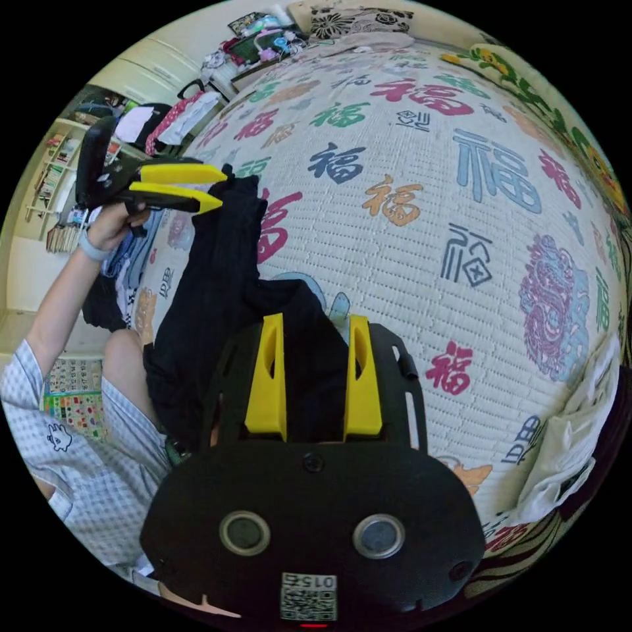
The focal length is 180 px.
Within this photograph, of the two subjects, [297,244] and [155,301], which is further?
[155,301]

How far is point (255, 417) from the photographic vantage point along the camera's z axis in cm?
6.1

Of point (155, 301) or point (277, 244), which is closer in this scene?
point (277, 244)

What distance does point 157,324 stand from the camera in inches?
12.12

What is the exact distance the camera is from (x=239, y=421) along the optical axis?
60 millimetres

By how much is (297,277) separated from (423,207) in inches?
5.70

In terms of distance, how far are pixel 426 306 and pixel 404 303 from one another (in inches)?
0.77

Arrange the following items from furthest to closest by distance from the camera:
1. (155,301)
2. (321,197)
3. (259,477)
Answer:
(155,301) → (321,197) → (259,477)

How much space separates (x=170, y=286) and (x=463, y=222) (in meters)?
0.45

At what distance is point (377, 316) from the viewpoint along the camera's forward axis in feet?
0.50

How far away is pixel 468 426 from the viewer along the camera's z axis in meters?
0.12

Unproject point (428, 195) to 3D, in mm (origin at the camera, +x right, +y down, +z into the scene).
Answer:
(111, -125, 137)

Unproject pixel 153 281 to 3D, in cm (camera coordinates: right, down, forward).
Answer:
(-38.6, -9.5, 32.9)

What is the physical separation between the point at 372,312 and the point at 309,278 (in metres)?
0.07

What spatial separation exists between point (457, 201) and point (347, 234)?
12.1cm

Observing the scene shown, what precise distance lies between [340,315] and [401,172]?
169 millimetres

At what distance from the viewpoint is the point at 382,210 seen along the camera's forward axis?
15.4cm

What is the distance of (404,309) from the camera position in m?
0.14

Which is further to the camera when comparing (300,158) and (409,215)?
(300,158)

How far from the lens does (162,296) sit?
30.1cm

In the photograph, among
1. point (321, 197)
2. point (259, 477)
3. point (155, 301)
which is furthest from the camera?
point (155, 301)

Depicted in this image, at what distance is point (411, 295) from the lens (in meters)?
0.14

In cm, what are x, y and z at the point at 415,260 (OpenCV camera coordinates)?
(8.6, -5.3, 14.3)
